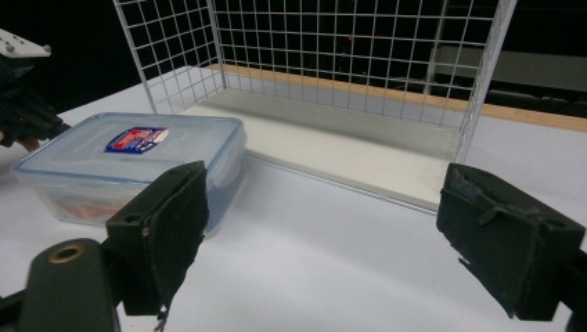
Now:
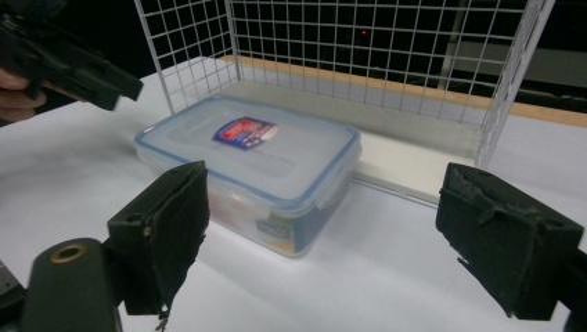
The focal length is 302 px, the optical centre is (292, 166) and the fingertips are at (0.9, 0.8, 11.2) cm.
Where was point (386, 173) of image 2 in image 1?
[368, 176]
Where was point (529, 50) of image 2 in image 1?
[494, 56]
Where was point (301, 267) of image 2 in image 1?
[287, 268]
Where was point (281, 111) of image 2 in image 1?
[266, 119]
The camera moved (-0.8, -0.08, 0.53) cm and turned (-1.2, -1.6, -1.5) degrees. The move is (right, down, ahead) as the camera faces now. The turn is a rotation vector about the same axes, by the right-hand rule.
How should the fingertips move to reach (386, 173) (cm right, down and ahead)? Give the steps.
Match in image 1: (368, 176)
Lens distortion: small
Corrected for the turn = (368, 176) rotated by (1.2, 1.6, 1.5) degrees = (377, 172)
Shift in x = 377 − 386 = -9 px, too small to triangulate
Estimated depth ≈ 31.1 cm
Right of the camera = (x − centre x) × depth / focal length = (386 − 292) × 31.1 / 302 = 9.7 cm
Down from the camera = (y − centre y) × depth / focal length = (173 − 166) × 31.1 / 302 = 0.7 cm
Offset = (right, down, depth) − fingertips = (9.7, 0.7, 31.1) − (0.9, 0.8, 11.2) = (8.8, -0.1, 19.9) cm
Would closing now pinch that exact spot? no
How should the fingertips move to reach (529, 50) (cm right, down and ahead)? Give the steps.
Match in image 1: (494, 56)
Lens distortion: small
Corrected for the turn = (494, 56) rotated by (1.2, 1.6, 1.5) degrees = (511, 52)
Shift in x = 511 − 529 = -18 px
Pixels from centre = 511 − 292 = 219 px
Depth = (focal length × move right − pixels from centre × move ahead) / shift = (302 × (-0.8) − 219 × 0.53) / (-18) = (-241.6 − 116.07) / (-18) = -357.67 / (-18) = 19.9 cm
Right of the camera ≈ 15.8 cm
Down from the camera ≈ -7.8 cm
Offset = (right, down, depth) − fingertips = (15.8, -7.8, 19.9) − (0.9, 0.8, 11.2) = (14.9, -8.6, 8.7) cm
Would closing now pinch that exact spot? no
